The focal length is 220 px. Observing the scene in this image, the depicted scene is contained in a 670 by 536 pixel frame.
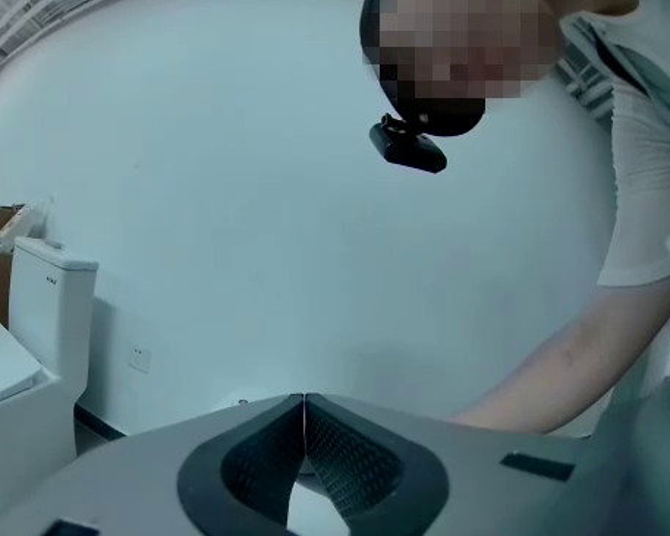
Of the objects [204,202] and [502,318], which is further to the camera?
[502,318]

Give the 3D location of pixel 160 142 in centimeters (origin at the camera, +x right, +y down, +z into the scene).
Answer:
(-52.1, -40.7, 51.9)

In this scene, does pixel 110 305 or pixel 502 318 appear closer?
pixel 110 305

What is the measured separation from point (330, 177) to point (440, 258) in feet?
1.218

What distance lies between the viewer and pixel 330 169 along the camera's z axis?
0.578m

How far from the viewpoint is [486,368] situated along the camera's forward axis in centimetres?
61.0

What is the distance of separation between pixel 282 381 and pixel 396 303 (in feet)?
1.217

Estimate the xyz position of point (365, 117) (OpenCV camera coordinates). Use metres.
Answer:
(0.099, -0.443, 0.599)

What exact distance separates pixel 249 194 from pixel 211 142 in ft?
0.691

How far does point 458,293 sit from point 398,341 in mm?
226

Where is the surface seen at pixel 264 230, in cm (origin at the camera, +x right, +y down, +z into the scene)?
(-17.8, -9.9, 54.7)

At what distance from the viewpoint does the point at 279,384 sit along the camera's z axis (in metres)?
0.529

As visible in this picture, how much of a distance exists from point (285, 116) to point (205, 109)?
0.255 m

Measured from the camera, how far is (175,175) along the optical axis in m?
0.522

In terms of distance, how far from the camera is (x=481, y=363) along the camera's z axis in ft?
1.994

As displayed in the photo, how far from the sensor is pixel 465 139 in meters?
0.638

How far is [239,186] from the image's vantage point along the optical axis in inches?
21.44

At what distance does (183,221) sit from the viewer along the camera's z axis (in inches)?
20.46

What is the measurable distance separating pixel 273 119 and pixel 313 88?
0.542ft

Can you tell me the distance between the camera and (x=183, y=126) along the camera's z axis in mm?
531

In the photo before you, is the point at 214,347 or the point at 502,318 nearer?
the point at 214,347
